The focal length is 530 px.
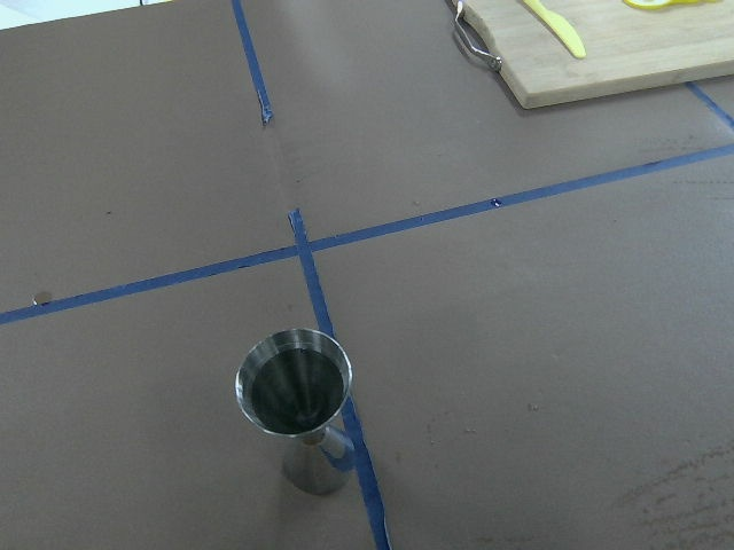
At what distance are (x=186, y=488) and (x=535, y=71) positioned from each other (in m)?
0.451

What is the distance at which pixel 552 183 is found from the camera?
1.441 ft

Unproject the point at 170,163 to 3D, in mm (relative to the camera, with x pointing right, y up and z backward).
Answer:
(-171, 99, -462)

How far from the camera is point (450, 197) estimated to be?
433 millimetres

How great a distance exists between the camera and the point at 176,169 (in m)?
0.457

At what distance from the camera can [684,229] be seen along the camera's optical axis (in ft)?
1.341

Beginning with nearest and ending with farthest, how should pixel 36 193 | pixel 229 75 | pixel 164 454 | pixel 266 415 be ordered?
1. pixel 266 415
2. pixel 164 454
3. pixel 36 193
4. pixel 229 75

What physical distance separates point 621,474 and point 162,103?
19.10 inches

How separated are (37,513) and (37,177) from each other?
0.286 metres

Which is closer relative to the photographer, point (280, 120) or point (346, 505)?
point (346, 505)

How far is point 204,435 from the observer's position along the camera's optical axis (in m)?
0.324

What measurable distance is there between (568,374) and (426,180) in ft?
0.634

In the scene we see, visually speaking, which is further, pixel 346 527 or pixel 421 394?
pixel 421 394

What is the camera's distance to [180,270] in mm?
396

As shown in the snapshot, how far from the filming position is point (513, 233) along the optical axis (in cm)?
41.1

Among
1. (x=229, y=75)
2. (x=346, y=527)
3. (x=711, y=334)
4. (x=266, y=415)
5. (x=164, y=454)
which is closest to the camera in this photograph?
(x=266, y=415)

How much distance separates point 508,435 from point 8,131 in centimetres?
50.5

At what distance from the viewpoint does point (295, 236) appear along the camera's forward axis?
1.353 feet

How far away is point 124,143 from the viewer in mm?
477

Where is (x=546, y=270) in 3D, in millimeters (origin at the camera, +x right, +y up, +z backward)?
(131, 5, -390)

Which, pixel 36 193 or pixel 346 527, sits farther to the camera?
pixel 36 193

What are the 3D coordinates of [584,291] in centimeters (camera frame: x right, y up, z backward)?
(15.4, -1.0, -37.8)

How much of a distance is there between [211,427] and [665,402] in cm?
28.1
